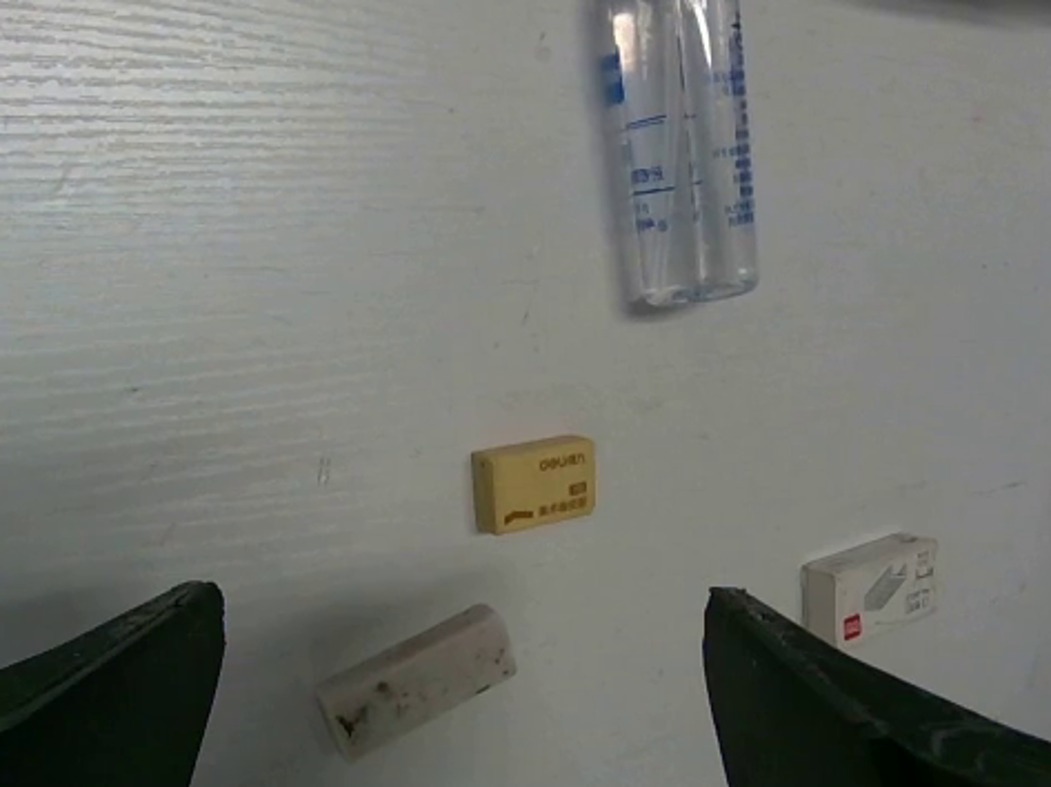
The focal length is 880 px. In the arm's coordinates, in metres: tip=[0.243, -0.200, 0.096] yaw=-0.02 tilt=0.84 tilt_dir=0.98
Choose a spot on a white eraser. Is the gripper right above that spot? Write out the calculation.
White eraser: at (458, 659)
Where the gripper would land: (300, 515)
Gap right in the image ≈ 0.040 m
Gap up in the image ≈ -0.042 m
Image right, in the arm's axes = (cos(yaw), sin(yaw)) = (cos(-0.02), sin(-0.02)) = (1.000, -0.020)
Image up, in the arm's axes = (-sin(yaw), cos(yaw)) = (0.020, 1.000)
Move = gap right · image right + gap up · image up = 0.040 · (1.000, -0.020) + (-0.042) · (0.020, 1.000) = (0.039, -0.043) m
New position = tip + move = (0.243, -0.200) + (0.039, -0.043) = (0.282, -0.243) m
Distance to move = √(0.039² + (-0.043)²) = 0.058 m
Lined up (within 0.02 m)? 0.058 ≥ 0.02, so no
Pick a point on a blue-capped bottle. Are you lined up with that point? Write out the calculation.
Blue-capped bottle: at (676, 96)
Where the gripper would land: (300, 515)
Gap right in the image ≈ 0.094 m
Gap up in the image ≈ 0.105 m
Image right, in the arm's axes = (cos(yaw), sin(yaw)) = (cos(-0.02), sin(-0.02)) = (1.000, -0.020)
Image up, in the arm's axes = (-sin(yaw), cos(yaw)) = (0.020, 1.000)
Move = gap right · image right + gap up · image up = 0.094 · (1.000, -0.020) + 0.105 · (0.020, 1.000) = (0.096, 0.103) m
New position = tip + move = (0.243, -0.200) + (0.096, 0.103) = (0.339, -0.097) m
Distance to move = √(0.096² + 0.103²) = 0.141 m
Lined up (within 0.02 m)? 0.141 ≥ 0.02, so no
